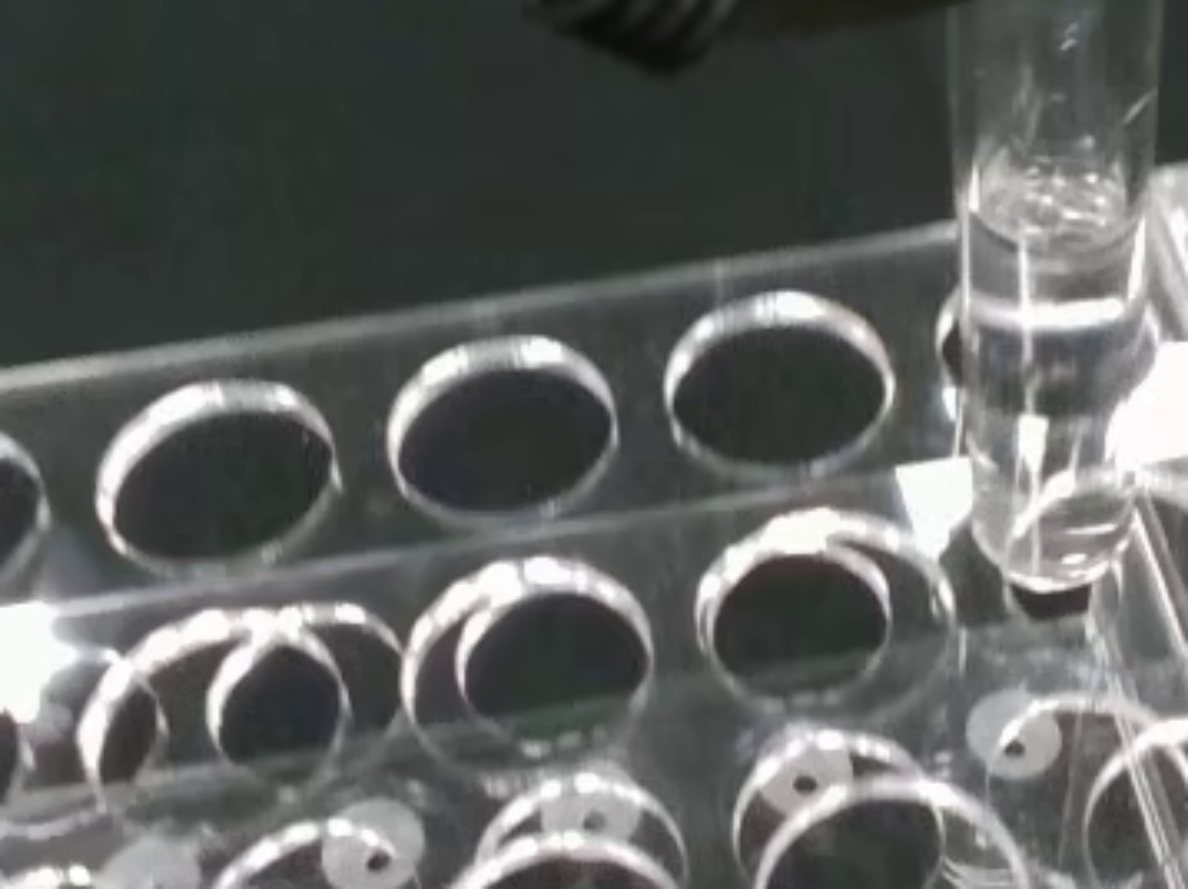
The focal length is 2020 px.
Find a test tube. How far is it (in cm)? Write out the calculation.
Pixel: (1056, 58)
Edges: (957, 177), (1143, 185)
Size in the image = √((1143 - 957)² + (185 - 177)²) = 186 px
Real size ≈ 1.4 cm
Depth = focal length × real size / size in the image = 2020 × 1.4 / 186 = 15.2 cm
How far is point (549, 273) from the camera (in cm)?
28.1
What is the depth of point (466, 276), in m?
0.281
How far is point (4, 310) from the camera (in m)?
0.279
